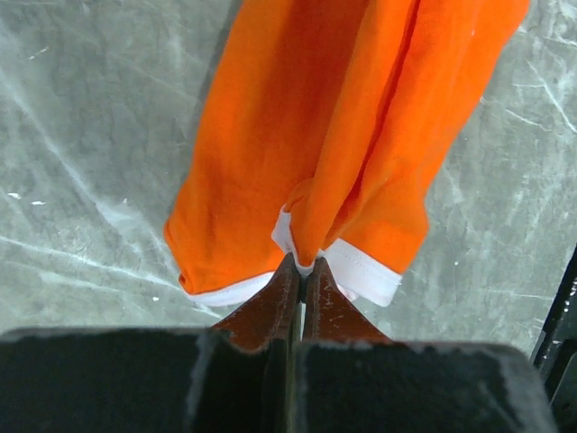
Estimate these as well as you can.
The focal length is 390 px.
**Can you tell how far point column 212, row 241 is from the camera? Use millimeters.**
177 mm.

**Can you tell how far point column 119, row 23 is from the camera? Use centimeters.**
16 cm.

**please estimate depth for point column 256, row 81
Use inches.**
6 in.

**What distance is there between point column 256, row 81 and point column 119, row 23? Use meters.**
0.06 m.

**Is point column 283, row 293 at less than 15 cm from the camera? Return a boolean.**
True

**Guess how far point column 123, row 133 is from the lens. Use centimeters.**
17 cm.

